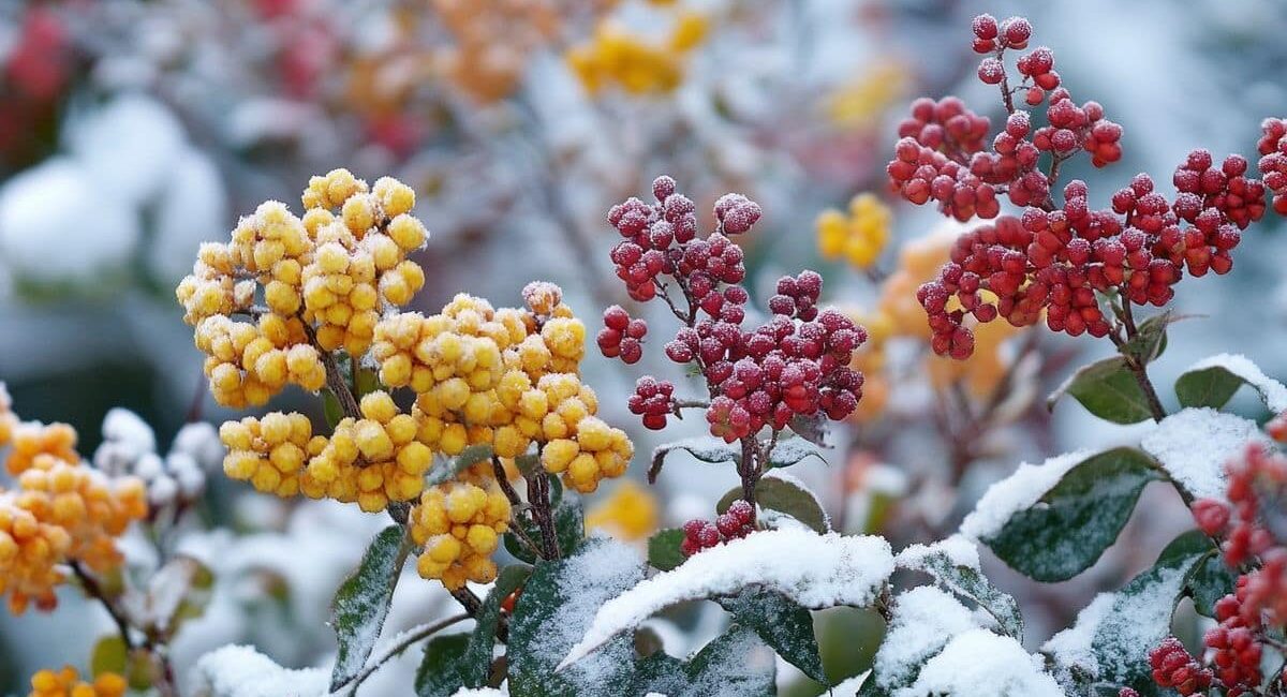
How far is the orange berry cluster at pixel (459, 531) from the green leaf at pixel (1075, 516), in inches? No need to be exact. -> Close to 7 in.
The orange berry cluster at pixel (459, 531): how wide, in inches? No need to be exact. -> The orange berry cluster at pixel (459, 531): about 1 in.
